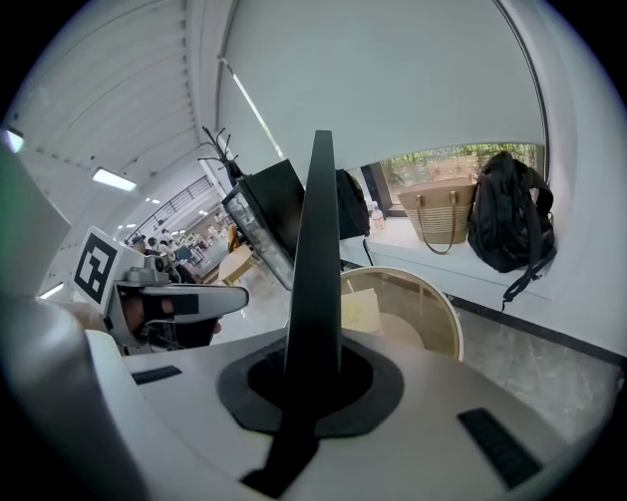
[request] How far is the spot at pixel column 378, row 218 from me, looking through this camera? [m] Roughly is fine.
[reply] It's about 0.88 m away.
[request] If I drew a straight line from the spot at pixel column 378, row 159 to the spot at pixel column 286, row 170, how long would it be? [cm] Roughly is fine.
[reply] My estimate is 62 cm.
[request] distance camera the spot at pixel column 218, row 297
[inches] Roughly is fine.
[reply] It's roughly 5 in from the lens.
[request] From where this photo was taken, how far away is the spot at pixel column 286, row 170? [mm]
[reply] That's 1006 mm.
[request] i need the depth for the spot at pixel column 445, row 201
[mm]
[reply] It's 482 mm away.
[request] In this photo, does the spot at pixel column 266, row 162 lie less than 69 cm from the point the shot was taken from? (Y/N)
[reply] N
